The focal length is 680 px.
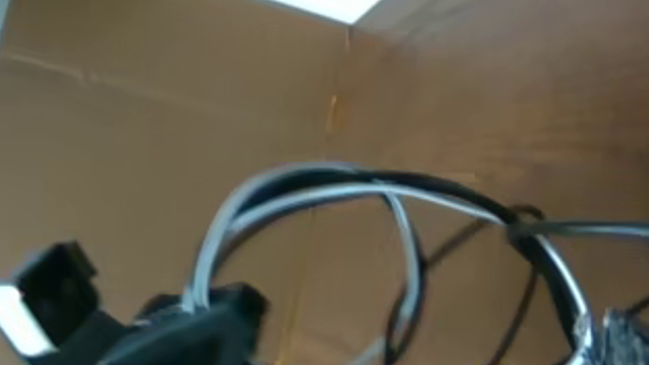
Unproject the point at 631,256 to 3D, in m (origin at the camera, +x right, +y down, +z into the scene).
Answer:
(0.202, 0.048, 0.481)

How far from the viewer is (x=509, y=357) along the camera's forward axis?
58.0 centimetres

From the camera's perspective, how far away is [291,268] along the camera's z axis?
3.724 ft

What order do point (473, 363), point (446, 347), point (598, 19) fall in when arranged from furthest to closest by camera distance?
point (446, 347) > point (473, 363) > point (598, 19)

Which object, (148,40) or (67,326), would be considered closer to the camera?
(67,326)

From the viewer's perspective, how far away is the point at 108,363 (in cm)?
30.5

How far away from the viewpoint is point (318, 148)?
1.179 metres

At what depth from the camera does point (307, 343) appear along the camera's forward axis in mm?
1026

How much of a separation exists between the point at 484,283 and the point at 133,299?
2.007ft

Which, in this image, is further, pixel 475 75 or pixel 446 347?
pixel 475 75

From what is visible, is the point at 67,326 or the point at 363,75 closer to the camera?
the point at 67,326

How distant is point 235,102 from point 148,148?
6.63 inches

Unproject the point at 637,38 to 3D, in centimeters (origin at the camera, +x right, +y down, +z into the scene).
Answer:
(22.9, -10.8, 52.3)

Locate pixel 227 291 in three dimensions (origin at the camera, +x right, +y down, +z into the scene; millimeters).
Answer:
(-44, 48, 299)

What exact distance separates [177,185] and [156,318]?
0.786m

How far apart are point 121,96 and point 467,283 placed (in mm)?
668

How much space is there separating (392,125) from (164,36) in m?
0.443

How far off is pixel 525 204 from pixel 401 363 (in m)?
0.241

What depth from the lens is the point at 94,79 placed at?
106.5 cm

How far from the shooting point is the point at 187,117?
1106 millimetres

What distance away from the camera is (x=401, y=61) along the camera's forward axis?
94.8 cm

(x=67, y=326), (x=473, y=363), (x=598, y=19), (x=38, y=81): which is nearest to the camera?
(x=67, y=326)

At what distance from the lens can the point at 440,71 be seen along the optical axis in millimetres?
826
